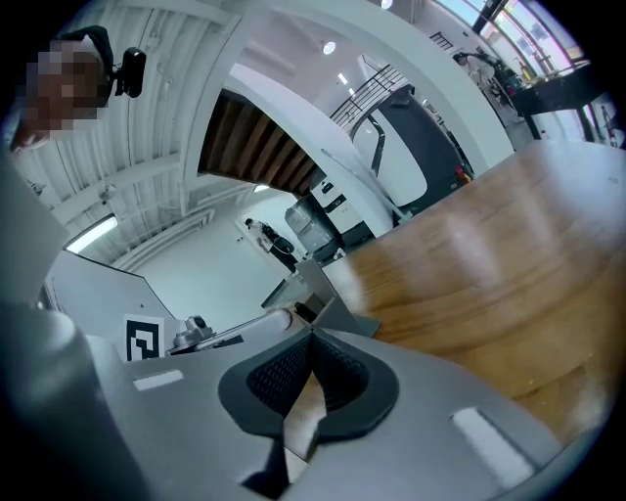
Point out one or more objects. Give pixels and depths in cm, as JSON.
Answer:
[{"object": "holder", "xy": [311, 282], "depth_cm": 24.1}]

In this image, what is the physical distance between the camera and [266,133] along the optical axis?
1760mm

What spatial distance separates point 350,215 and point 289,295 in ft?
5.317

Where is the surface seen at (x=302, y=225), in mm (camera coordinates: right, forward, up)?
(-177, 2377, 439)

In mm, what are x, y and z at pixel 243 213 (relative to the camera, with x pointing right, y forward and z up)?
(-1801, 3508, 991)

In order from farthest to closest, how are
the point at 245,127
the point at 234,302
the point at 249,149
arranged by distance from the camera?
the point at 234,302 → the point at 249,149 → the point at 245,127

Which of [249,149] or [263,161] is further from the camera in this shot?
[263,161]

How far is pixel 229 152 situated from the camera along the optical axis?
175.5cm

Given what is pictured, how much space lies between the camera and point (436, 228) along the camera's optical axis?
295mm

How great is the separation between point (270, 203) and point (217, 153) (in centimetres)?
236.9

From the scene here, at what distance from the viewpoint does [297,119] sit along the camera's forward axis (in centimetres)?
102.3

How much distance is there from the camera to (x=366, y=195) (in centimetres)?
115.6

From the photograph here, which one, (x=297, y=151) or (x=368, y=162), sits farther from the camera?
(x=297, y=151)

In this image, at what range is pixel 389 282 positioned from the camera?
287 mm

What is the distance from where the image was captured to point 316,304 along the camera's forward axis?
10.20 inches

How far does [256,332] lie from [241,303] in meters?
3.160

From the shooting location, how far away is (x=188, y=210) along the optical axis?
6.810ft

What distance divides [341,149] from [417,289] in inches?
70.55
